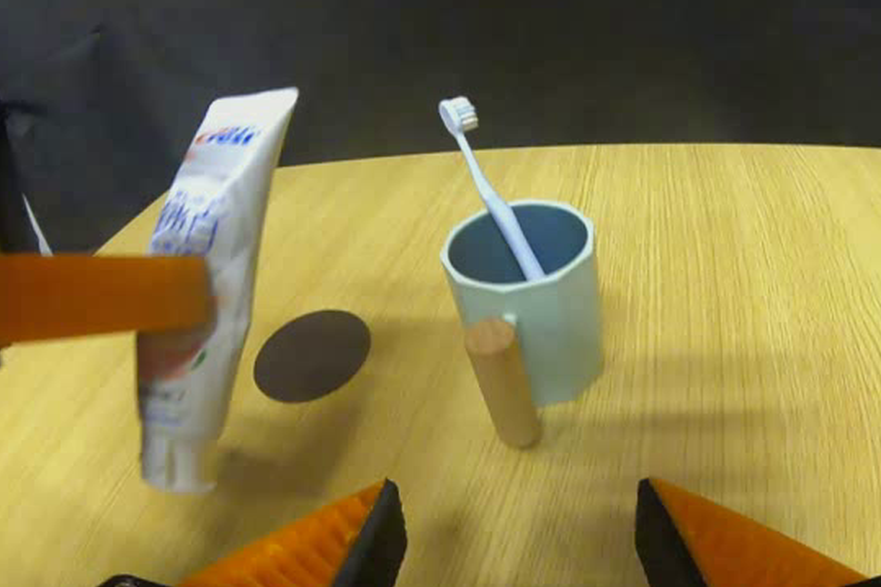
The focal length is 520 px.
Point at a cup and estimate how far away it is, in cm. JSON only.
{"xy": [551, 308], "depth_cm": 23.7}
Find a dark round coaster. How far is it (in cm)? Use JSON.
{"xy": [313, 357], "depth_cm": 35.9}
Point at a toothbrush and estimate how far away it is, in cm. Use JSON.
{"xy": [458, 112], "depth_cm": 26.4}
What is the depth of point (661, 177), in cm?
45.4
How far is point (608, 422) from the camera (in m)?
0.27
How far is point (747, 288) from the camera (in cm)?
32.6
